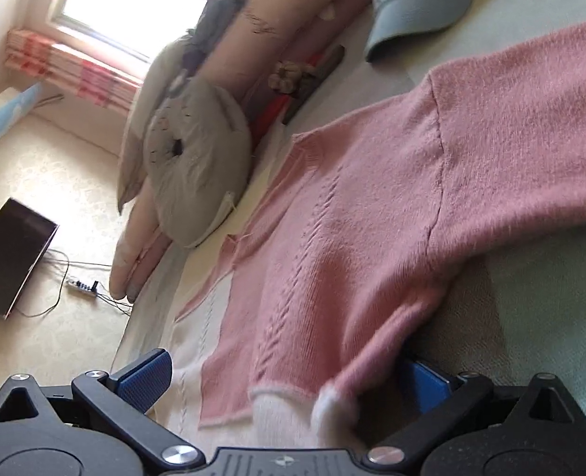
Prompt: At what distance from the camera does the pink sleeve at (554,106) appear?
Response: Roughly 11.7 cm.

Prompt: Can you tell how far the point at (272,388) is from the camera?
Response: Roughly 15.5 cm.

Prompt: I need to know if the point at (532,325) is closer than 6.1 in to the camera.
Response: Yes.

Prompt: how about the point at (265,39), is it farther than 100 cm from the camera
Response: No.

